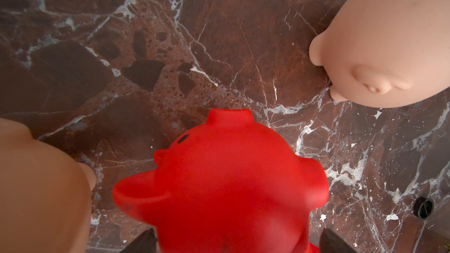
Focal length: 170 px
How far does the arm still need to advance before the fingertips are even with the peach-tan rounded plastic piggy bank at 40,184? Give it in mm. 5
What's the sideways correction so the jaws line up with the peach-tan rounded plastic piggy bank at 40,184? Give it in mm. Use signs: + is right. -98
